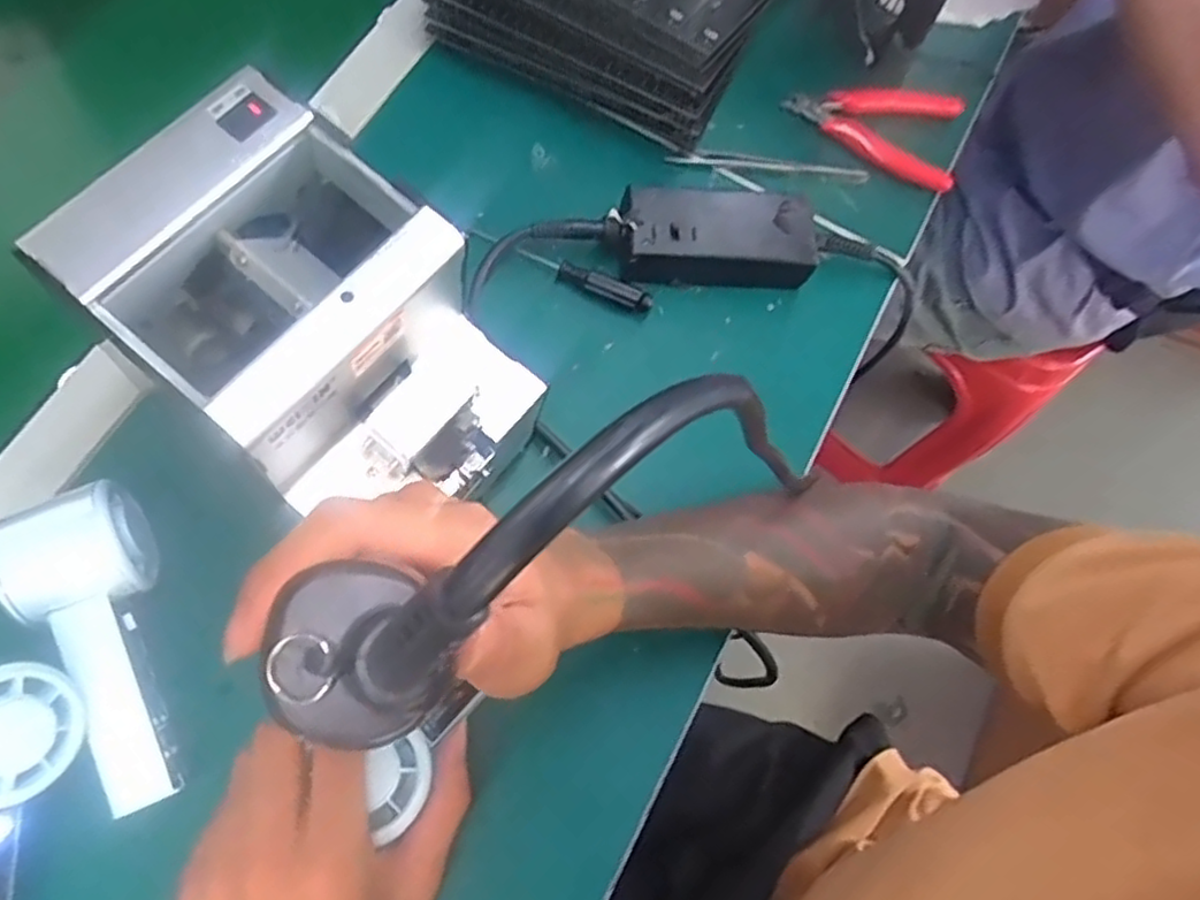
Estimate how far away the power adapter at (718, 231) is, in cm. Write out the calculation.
Edges: (619, 237), (819, 245)
True span across the view: about 12.3 cm
Span in pixels = sqrt((819 - 619)^2 + (245 - 237)^2) = 200 px
Focal length: about 750 px
Depth = focal length * true span / span in pixels = 750 * 12.3 / 200 = 46.1 cm
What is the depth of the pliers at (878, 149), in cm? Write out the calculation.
Edges: (796, 96), (949, 122)
True span across the view: about 10.4 cm
Span in pixels = sqrt((949 - 796)^2 + (122 - 96)^2) = 155 px
Depth = focal length * true span / span in pixels = 750 * 10.4 / 155 = 50.3 cm
